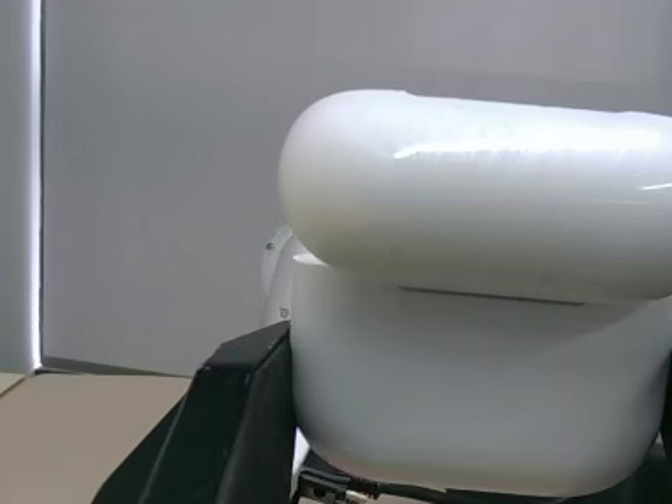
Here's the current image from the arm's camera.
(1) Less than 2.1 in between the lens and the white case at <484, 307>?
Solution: no
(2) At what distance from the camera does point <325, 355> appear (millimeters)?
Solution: 91 mm
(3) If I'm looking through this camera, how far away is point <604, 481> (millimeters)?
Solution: 88 mm
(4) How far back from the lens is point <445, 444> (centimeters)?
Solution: 8.7 cm
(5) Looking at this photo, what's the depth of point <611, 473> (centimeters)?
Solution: 8.7 cm
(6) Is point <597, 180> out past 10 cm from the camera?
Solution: no
